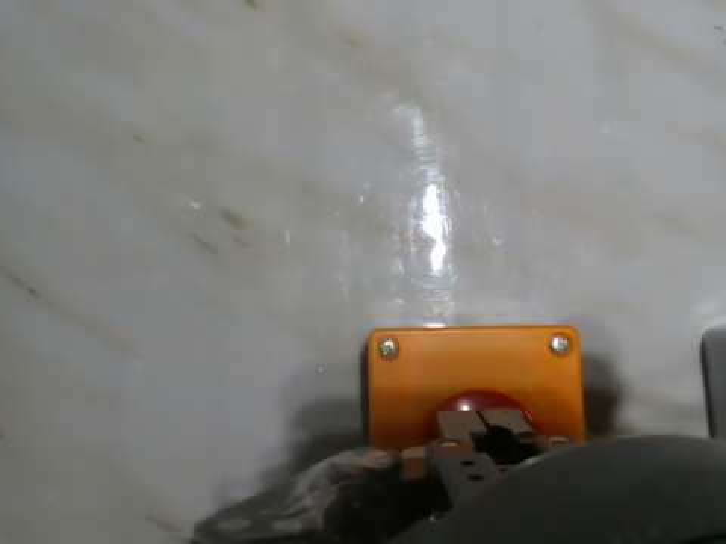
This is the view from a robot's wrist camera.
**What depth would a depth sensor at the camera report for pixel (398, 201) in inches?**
11.9 inches

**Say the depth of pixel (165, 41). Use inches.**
12.1 inches

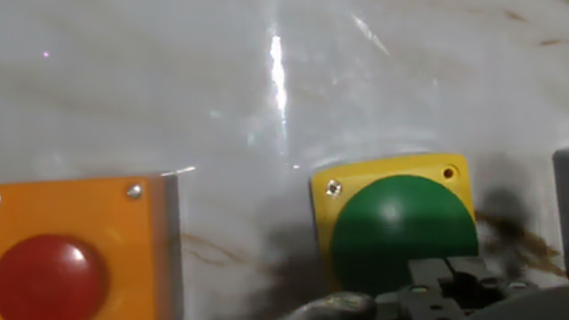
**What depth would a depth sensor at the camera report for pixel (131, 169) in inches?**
13.3 inches

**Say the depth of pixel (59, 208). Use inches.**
10.8 inches

